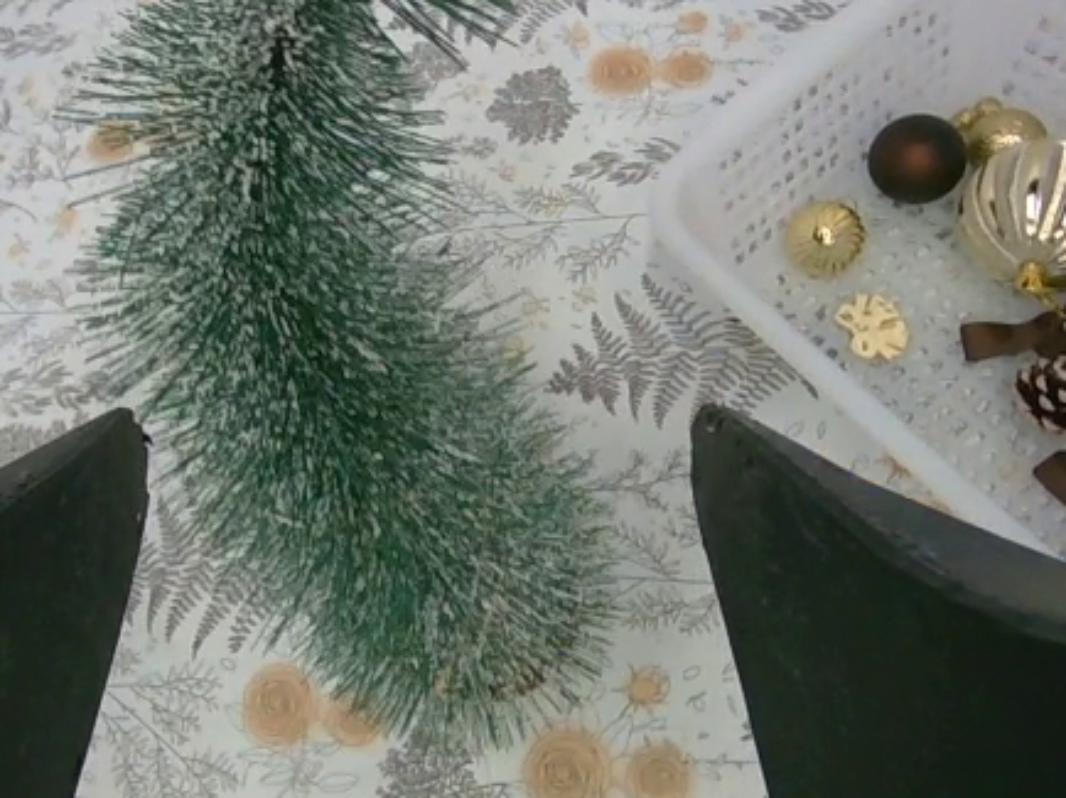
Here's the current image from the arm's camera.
### Measuring sideways from the basket at (1045, 18), which edge of the frame, right or left, could a ruler reach in the shortest distance?
Right.

### Would a robot that believes the glittery gold bauble at (826, 234) is further left than the large pale gold bauble at (1057, 205) in this view be mistaken?
No.

### In a horizontally flipped, selfie-style version of this photo, is the basket at (1045, 18) on the left or right?
Left.

### Was the camera aimed too far right to have the dark brown bauble at (919, 153) centred?
No.

